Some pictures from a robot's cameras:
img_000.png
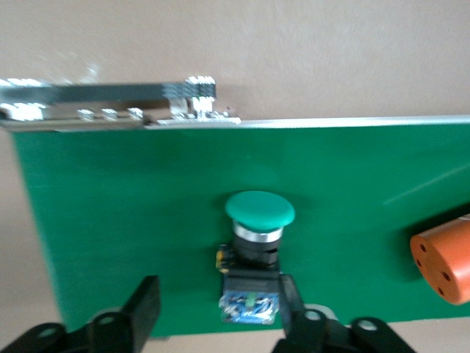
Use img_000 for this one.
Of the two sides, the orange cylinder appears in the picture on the right.
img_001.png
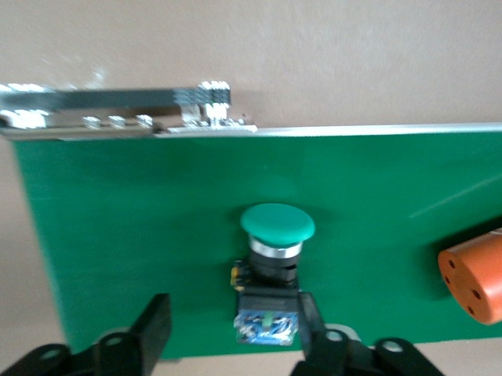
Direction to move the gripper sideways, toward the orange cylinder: right.
